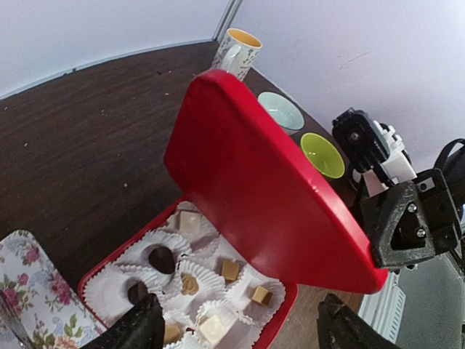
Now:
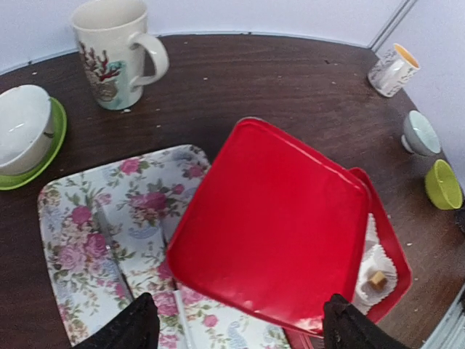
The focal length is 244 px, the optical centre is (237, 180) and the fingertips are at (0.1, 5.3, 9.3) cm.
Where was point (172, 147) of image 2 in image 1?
[3, 239]
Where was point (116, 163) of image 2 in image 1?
out of view
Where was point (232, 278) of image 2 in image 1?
out of view
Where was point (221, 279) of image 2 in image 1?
out of view
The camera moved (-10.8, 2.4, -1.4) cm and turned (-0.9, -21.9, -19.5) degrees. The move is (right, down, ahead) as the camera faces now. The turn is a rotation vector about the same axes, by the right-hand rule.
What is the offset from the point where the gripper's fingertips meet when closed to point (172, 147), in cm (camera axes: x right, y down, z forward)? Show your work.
Same point in image 1: (3, 239)
Lens distortion: too large to triangulate
Depth by eye ≈ 28.5 cm
Right of the camera ≈ -7.8 cm
Down from the camera ≈ -3.9 cm
Offset = (right, down, depth) − fingertips = (-7.8, -3.9, 28.5) − (0.1, 5.3, 9.3) = (-7.9, -9.2, 19.2) cm
Between the fingers? no
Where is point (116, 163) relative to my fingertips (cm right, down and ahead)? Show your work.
Same point in image 1: out of view, so can't triangulate
Depth by eye ≈ 25.9 cm
Right of the camera ≈ -14.0 cm
Down from the camera ≈ -1.9 cm
Offset = (right, down, depth) − fingertips = (-14.0, -1.9, 25.9) − (0.1, 5.3, 9.3) = (-14.1, -7.2, 16.6) cm
Between the fingers? no
